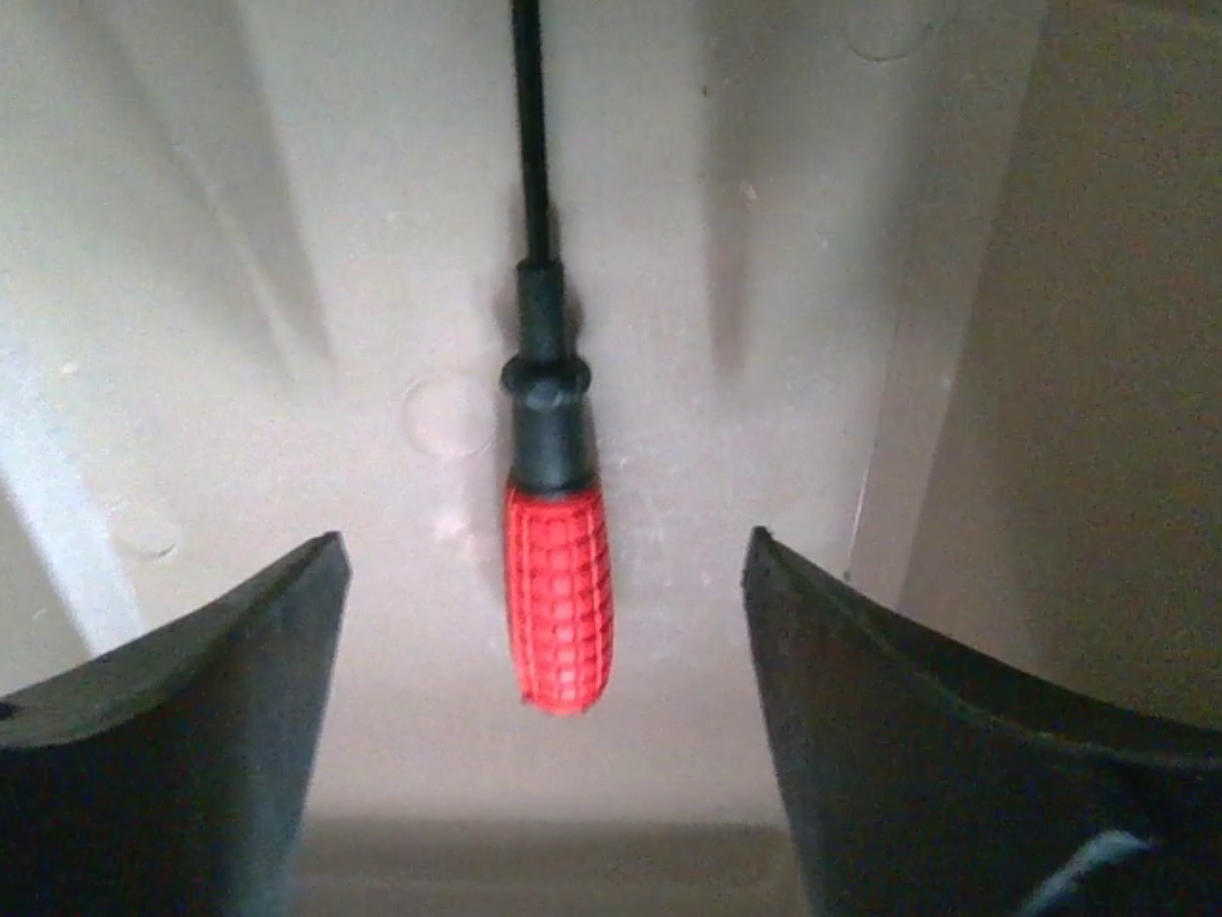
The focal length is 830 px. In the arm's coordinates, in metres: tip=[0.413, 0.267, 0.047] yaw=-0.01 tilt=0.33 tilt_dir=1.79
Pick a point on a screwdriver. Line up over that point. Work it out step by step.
Screwdriver: at (560, 581)
Where the gripper would land: (548, 517)
Offset right in the picture ~ 0.002 m
Offset up in the picture ~ -0.014 m
Picture right, in the arm's axes = (cos(yaw), sin(yaw)) = (cos(-0.01), sin(-0.01)) = (1.000, -0.010)
Picture up, in the arm's axes = (-sin(yaw), cos(yaw)) = (0.010, 1.000)
Move = offset right * picture right + offset up * picture up = 0.002 * (1.000, -0.010) + (-0.014) * (0.010, 1.000) = (0.002, -0.014) m
Goal = tip + move = (0.413, 0.267) + (0.002, -0.014) = (0.415, 0.253) m
Length of the move = sqrt(0.002**2 + (-0.014)**2) = 0.014 m
Already lined up (within 0.02 m)? 0.014 < 0.02, so yes
